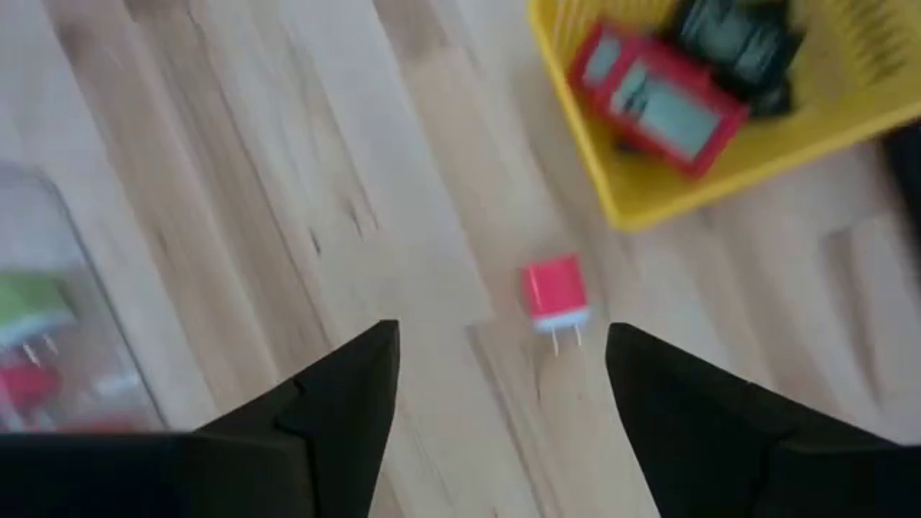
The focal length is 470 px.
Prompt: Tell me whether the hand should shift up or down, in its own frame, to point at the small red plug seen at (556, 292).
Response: Down.

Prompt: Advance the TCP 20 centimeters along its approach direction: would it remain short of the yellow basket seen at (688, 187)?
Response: No.

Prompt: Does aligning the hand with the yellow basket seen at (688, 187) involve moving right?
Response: Yes.

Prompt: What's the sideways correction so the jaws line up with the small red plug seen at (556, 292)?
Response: 3.8 centimeters right.

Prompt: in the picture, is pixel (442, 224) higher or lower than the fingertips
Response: Higher.

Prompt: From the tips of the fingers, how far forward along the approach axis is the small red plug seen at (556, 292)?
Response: Roughly 12.7 centimeters.

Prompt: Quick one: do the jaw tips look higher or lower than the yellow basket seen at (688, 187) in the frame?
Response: Lower.

